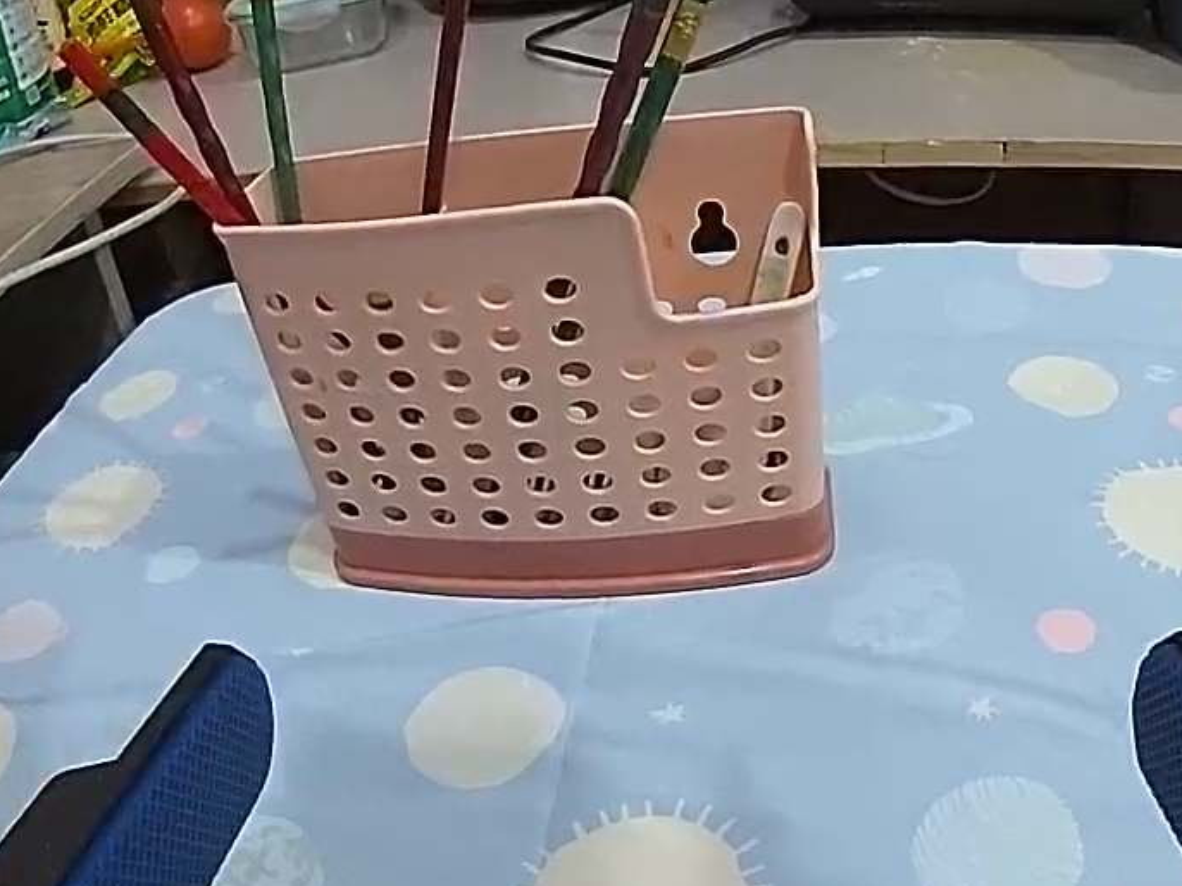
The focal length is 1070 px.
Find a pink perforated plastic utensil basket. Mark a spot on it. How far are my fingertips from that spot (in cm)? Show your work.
Where the fingertips would meet: at (716, 651), depth ≈ 12.9 cm
Pink perforated plastic utensil basket: at (547, 390), depth ≈ 32.4 cm
Ahead = object depth − fingertip depth = 32.4 − 12.9 = 19.5 cm
Right of the fingertips ≈ -5.0 cm
Down from the fingertips ≈ -2.6 cm
Total distance = √(ahead² + right² + down²) = √(19.5² + (-5.0)² + (-2.6)²) = 20.3 cm
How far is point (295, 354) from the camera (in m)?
0.329
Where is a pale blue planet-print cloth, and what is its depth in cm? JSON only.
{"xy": [702, 752], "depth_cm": 30.1}
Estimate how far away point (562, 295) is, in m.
0.308
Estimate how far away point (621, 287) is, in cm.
30.4
